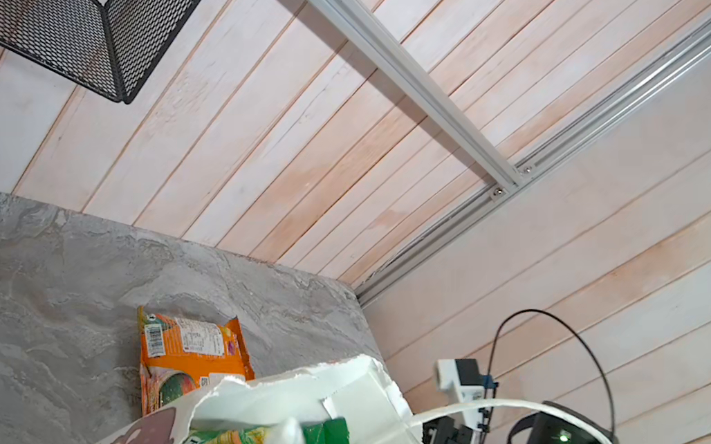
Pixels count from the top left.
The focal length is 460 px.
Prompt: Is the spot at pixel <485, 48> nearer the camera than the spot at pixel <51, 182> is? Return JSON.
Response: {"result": false}

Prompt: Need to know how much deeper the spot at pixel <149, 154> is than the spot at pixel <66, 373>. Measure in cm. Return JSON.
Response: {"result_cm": 11.4}

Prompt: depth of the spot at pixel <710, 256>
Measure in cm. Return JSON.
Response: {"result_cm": 74.7}

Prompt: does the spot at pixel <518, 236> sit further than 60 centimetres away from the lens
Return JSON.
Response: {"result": true}

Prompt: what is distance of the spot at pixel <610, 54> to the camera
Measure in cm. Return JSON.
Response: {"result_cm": 76.0}

